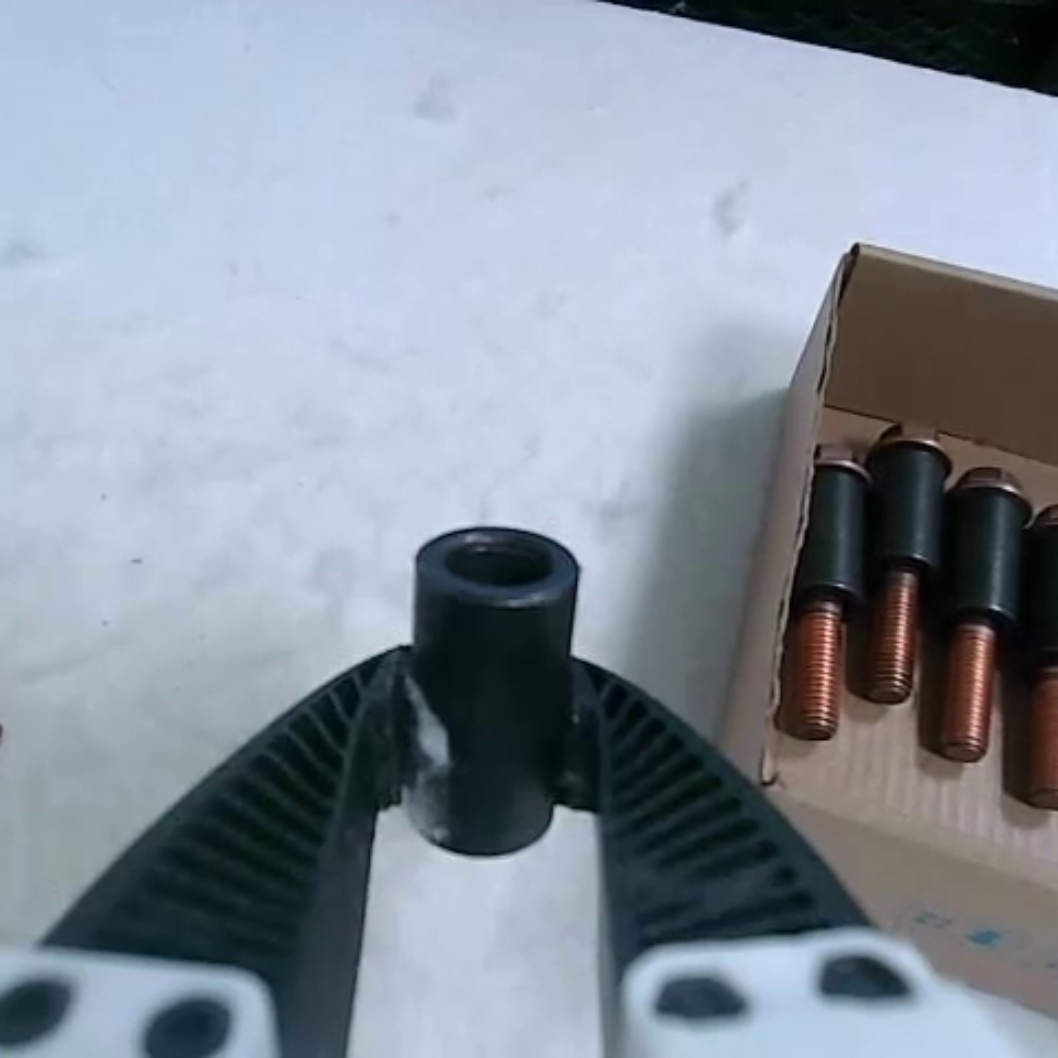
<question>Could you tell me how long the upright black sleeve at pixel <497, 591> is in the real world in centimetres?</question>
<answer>4.2 cm</answer>
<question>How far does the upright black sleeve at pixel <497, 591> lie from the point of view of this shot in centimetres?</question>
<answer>11.6 cm</answer>
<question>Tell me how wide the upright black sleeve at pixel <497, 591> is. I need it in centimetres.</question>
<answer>2.1 cm</answer>
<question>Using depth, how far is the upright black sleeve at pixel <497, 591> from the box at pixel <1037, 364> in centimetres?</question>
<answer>18.7 cm</answer>
